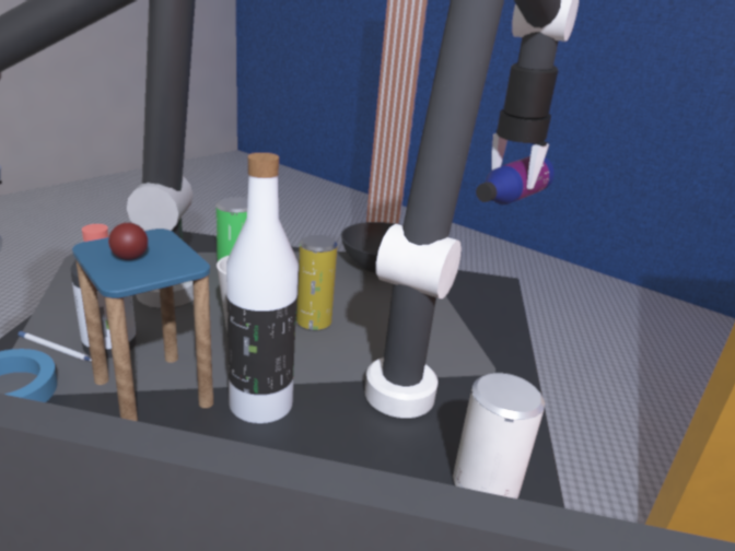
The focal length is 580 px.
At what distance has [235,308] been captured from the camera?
595mm

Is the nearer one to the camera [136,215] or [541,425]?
[541,425]

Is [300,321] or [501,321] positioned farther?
[501,321]

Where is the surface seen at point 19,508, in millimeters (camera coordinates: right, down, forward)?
(-172, 116, 272)

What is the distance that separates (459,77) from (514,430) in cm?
33.6

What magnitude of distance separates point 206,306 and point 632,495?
5.744 ft

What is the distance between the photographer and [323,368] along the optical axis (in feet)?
2.49

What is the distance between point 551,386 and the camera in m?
2.36

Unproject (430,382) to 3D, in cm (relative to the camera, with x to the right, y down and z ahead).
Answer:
(7.4, 12.8, 70.0)

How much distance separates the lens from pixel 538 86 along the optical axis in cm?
84.8

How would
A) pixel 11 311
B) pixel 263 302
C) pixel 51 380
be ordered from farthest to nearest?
pixel 11 311
pixel 51 380
pixel 263 302

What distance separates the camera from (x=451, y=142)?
1.908 feet

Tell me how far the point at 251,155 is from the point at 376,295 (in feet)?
1.47

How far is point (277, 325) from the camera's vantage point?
60.2 cm

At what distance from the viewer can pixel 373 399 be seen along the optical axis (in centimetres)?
69.2

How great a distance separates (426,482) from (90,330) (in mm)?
530

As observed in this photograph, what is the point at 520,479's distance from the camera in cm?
57.1
